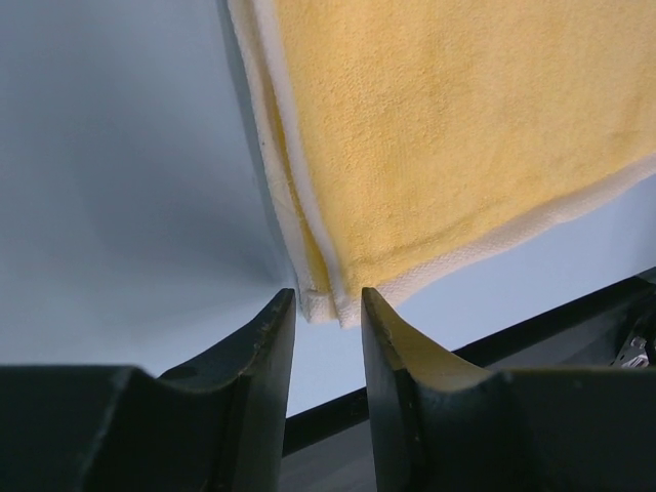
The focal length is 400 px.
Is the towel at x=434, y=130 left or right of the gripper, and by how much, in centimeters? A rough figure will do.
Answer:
Maybe 4 centimeters right.
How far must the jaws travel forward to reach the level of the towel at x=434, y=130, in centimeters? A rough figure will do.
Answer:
Looks like 5 centimeters.
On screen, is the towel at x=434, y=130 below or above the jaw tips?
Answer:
In the camera image, the towel at x=434, y=130 is above the jaw tips.
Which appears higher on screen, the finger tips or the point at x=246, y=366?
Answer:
In the picture, the finger tips appear higher than the point at x=246, y=366.
